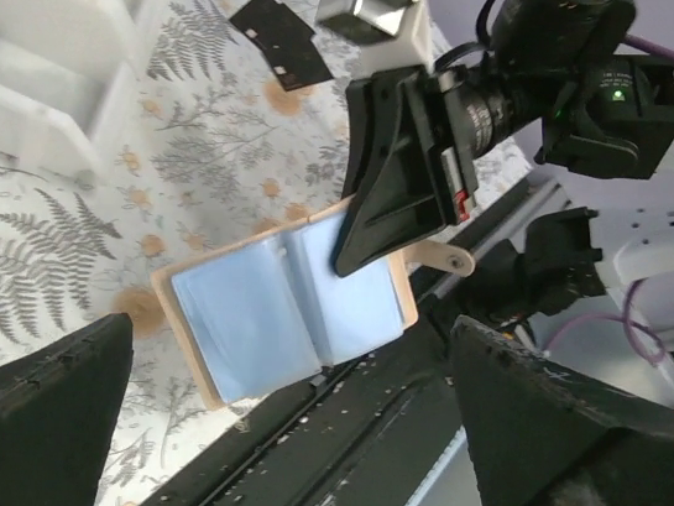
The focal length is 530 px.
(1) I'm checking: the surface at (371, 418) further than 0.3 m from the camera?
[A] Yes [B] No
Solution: A
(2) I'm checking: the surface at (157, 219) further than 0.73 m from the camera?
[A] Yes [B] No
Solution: B
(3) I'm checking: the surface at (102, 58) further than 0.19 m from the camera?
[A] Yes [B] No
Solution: A
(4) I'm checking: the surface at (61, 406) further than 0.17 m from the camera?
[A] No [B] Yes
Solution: A
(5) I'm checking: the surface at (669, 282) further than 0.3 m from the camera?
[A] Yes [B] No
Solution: A
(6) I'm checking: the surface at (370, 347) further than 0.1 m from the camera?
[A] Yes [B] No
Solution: A
